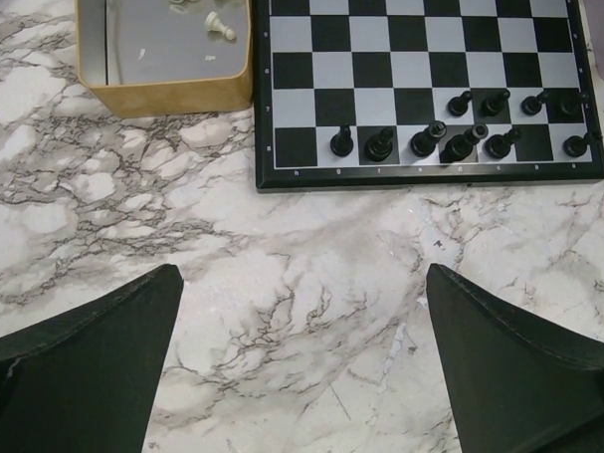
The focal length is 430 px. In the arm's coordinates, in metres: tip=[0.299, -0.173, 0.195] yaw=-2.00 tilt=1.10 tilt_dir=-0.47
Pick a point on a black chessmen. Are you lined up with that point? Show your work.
Black chessmen: pixel (426, 138)
Going straight down, the gripper lands at: (295, 297)
Offset right in the picture ≈ 0.094 m
Offset up in the picture ≈ 0.111 m
Picture right, in the arm's axes = (cos(yaw), sin(yaw)) = (cos(-2.00), sin(-2.00)) = (-0.416, -0.909)
Picture up, in the arm's axes = (-sin(yaw), cos(yaw)) = (0.909, -0.416)
Move = offset right × picture right + offset up × picture up = 0.094 × (-0.416, -0.909) + 0.111 × (0.909, -0.416) = (0.062, -0.132) m
Target = tip + move = (0.299, -0.173) + (0.062, -0.132) = (0.361, -0.305) m
Distance to move = √(0.062² + (-0.132)²) = 0.146 m
Lined up (within 0.02 m)? 0.146 ≥ 0.02, so no
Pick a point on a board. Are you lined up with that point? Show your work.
Board: pixel (376, 44)
Going straight down, the gripper lands at: (295, 297)
Offset right in the picture ≈ 0.064 m
Offset up in the picture ≈ 0.200 m
Picture right, in the arm's axes = (cos(yaw), sin(yaw)) = (cos(-2.00), sin(-2.00)) = (-0.416, -0.909)
Picture up, in the arm's axes = (-sin(yaw), cos(yaw)) = (0.909, -0.416)
Move = offset right × picture right + offset up × picture up = 0.064 × (-0.416, -0.909) + 0.200 × (0.909, -0.416) = (0.155, -0.141) m
Target = tip + move = (0.299, -0.173) + (0.155, -0.141) = (0.454, -0.314) m
Distance to move = √(0.155² + (-0.141)²) = 0.210 m
Lined up (within 0.02 m)? 0.210 ≥ 0.02, so no
